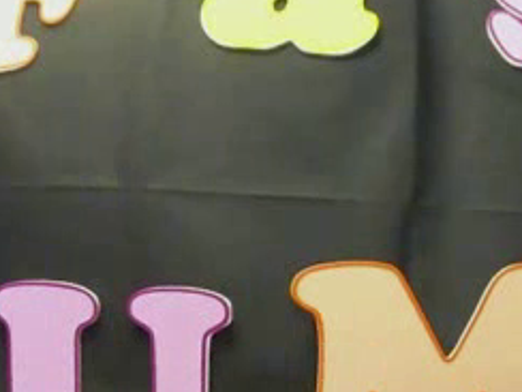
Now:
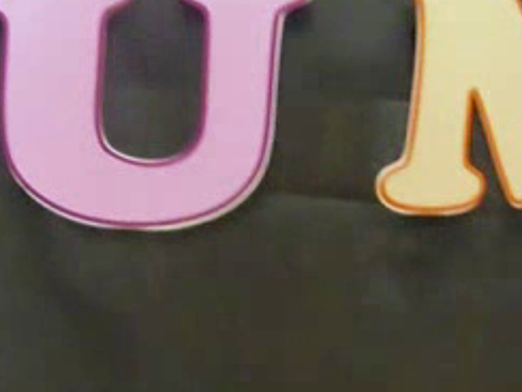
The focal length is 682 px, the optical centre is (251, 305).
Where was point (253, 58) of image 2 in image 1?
[188, 374]
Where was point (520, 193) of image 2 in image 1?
out of view
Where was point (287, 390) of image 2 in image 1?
out of view
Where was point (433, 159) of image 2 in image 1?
out of view
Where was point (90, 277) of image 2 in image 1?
out of view
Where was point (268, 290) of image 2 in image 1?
out of view
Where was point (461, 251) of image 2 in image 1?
out of view
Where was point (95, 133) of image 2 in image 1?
out of view
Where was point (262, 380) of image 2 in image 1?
out of view
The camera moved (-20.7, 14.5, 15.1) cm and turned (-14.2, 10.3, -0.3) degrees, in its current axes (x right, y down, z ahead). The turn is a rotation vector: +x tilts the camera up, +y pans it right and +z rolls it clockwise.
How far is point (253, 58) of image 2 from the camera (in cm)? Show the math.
Match in image 1: (188, 374)
Lens distortion: too large to triangulate
Depth by eye ≈ 59.3 cm
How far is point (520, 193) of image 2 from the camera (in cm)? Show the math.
Match in image 1: out of view, so can't triangulate
Depth by eye ≈ 63.6 cm
